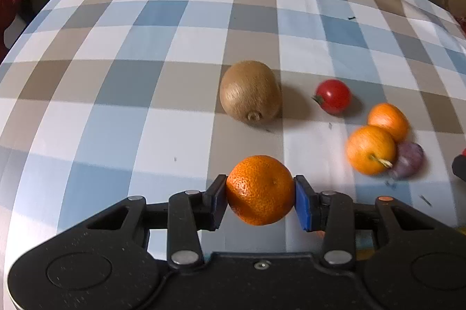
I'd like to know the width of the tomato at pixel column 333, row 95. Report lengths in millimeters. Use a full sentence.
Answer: Side to side, the width of the tomato at pixel column 333, row 95 is about 34 mm.
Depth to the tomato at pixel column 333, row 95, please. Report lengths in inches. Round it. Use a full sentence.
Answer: The tomato at pixel column 333, row 95 sits 9 in from the camera.
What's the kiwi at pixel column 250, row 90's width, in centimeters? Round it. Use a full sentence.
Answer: The real-world width of the kiwi at pixel column 250, row 90 is close to 5 cm.
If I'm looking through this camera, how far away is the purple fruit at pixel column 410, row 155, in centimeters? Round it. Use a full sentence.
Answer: Along the camera's viewing axis, the purple fruit at pixel column 410, row 155 is 20 cm out.
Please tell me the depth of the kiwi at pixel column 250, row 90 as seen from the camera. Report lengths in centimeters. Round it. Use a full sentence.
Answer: Along the camera's viewing axis, the kiwi at pixel column 250, row 90 is 20 cm out.
